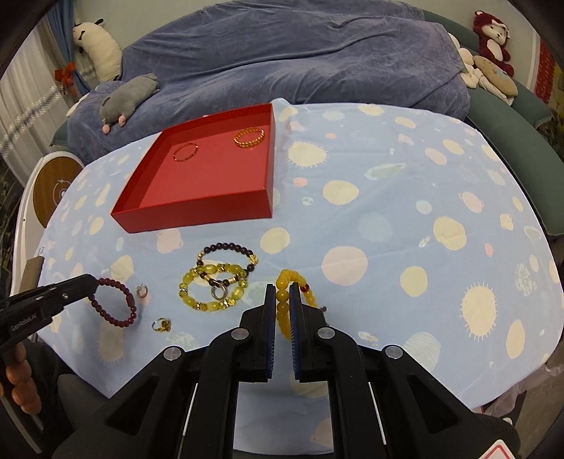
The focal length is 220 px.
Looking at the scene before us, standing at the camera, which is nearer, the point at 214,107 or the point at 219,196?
the point at 219,196

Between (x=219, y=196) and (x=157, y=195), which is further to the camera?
(x=157, y=195)

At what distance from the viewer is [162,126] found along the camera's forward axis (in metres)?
0.823

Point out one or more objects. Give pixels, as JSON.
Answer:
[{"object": "ring", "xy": [161, 325]}]

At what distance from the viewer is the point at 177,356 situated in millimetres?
64

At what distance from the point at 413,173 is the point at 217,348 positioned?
0.337 m

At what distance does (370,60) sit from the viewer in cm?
71.2

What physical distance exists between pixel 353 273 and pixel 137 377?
206 mm

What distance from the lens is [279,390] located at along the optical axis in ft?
0.529

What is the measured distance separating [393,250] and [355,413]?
209 millimetres

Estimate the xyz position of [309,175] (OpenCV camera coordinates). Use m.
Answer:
(0.037, -0.088, 0.300)

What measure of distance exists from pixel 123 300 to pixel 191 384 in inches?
9.70

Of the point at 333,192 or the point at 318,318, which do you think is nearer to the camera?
the point at 318,318

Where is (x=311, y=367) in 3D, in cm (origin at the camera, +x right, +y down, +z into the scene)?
(1.0, 4.6, 6.7)

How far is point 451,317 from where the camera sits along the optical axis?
16.8cm

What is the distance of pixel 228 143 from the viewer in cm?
37.9

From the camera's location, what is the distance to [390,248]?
22.3cm

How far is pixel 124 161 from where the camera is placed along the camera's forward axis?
17.42 inches
